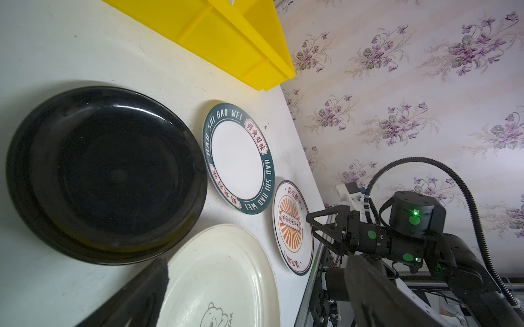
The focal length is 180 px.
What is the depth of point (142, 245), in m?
0.15
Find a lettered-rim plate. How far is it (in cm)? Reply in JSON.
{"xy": [224, 111], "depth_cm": 30.8}
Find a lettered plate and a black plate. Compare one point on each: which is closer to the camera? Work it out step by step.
Lettered plate: pixel (237, 153), depth ≈ 31.7 cm
Black plate: pixel (106, 168), depth ≈ 15.8 cm
Comparison: 15.8 < 31.7
Closer to the camera: black plate
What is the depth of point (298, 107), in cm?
71.0
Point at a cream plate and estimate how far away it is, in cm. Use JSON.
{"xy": [221, 292], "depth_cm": 21.8}
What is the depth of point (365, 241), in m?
0.34
